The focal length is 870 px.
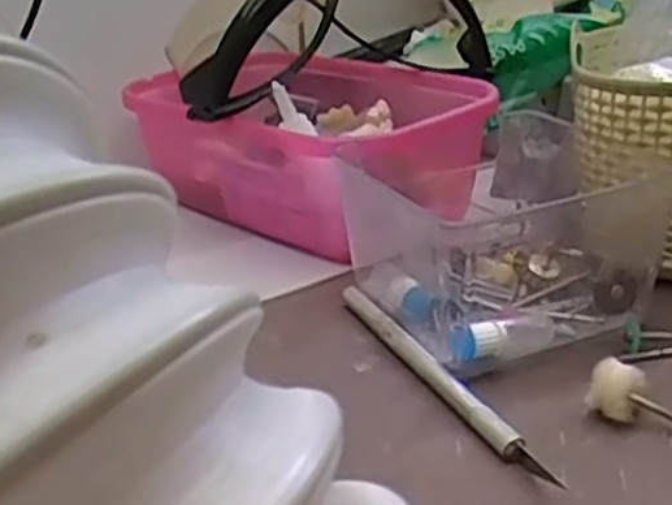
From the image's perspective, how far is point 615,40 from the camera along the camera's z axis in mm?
415

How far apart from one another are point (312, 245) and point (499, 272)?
9.2cm

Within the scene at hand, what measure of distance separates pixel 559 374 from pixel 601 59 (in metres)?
0.181

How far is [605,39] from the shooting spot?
41.6 cm

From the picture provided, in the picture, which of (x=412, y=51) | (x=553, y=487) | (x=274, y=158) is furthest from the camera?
(x=412, y=51)

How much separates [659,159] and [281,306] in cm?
15.7

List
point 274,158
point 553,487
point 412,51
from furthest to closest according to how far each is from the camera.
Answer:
1. point 412,51
2. point 274,158
3. point 553,487

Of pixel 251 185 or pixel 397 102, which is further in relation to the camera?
pixel 397 102

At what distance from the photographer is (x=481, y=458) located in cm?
26.4

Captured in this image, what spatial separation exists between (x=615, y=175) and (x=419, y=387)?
11.7cm

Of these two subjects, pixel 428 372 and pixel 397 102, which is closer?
pixel 428 372

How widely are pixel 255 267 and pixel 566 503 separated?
217 millimetres

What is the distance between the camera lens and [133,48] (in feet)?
1.838

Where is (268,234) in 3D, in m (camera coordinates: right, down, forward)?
(-0.033, -0.009, 0.425)

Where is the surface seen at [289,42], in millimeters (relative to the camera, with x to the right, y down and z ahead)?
(-30, -133, 552)

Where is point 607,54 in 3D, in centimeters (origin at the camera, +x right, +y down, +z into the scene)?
(12.8, -9.4, 41.9)

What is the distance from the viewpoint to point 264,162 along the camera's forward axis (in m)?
0.397

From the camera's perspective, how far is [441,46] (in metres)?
0.515

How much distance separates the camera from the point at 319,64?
50.1 centimetres

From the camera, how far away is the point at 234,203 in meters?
0.431

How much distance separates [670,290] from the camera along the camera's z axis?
35.3cm

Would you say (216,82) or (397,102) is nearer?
(216,82)

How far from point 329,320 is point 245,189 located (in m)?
0.100
